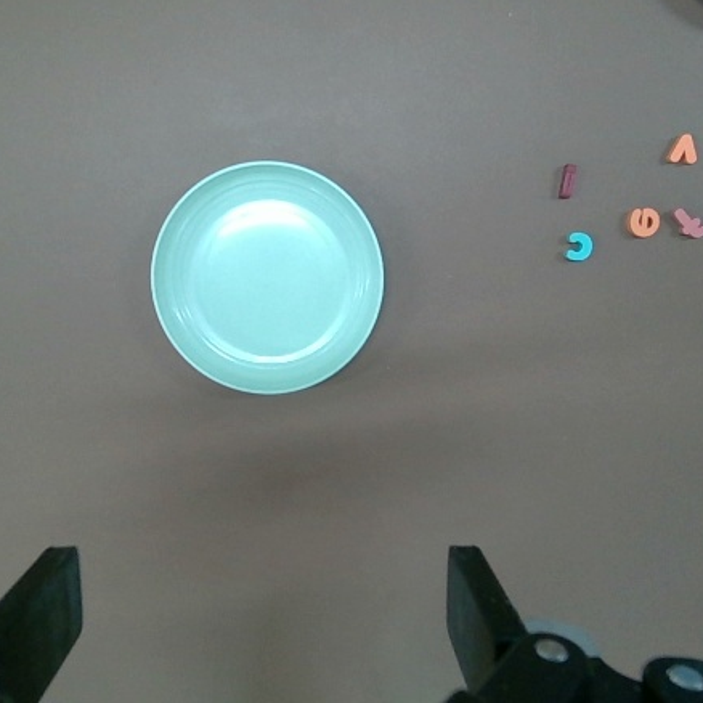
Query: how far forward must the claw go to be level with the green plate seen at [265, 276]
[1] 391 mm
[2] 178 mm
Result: [1] 391 mm
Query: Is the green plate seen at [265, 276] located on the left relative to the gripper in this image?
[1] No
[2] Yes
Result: [2] Yes
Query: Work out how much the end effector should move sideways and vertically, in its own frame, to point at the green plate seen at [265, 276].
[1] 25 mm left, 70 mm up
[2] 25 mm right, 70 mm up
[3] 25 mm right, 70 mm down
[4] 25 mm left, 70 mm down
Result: [1] 25 mm left, 70 mm up
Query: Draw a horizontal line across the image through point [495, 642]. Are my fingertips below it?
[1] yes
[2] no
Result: [2] no
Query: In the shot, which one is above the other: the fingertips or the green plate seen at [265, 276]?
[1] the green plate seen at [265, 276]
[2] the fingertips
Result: [1] the green plate seen at [265, 276]
